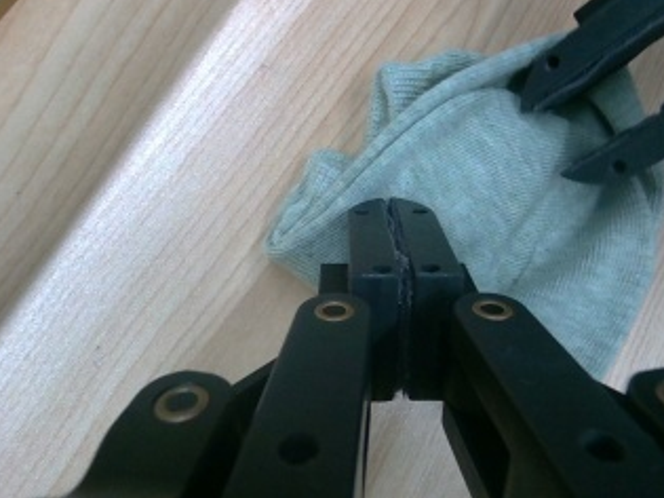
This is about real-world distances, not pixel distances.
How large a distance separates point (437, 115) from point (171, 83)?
0.069 m

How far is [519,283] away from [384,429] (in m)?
0.048

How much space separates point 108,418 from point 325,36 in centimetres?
11.1

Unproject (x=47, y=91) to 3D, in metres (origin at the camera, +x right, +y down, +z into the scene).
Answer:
(-0.069, -0.038, 0.114)

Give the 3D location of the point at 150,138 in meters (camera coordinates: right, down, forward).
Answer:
(-0.045, -0.028, 0.116)

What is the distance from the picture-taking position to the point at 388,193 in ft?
0.334

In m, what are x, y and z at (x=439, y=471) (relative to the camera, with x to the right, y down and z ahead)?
(0.027, 0.056, 0.113)

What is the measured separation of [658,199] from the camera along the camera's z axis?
10.8cm

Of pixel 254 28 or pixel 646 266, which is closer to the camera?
pixel 646 266

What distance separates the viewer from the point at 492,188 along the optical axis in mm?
101

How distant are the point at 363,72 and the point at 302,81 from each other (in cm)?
1.8

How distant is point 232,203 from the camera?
4.59 inches

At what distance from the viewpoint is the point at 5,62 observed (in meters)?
0.114

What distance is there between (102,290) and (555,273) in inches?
4.11

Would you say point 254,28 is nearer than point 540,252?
No

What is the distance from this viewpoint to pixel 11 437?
0.102 m

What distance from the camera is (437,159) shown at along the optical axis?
0.101m

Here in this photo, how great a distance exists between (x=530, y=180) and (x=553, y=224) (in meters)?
0.013

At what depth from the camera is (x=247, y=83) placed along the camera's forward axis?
0.401 ft

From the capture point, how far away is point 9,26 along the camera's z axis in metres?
0.116
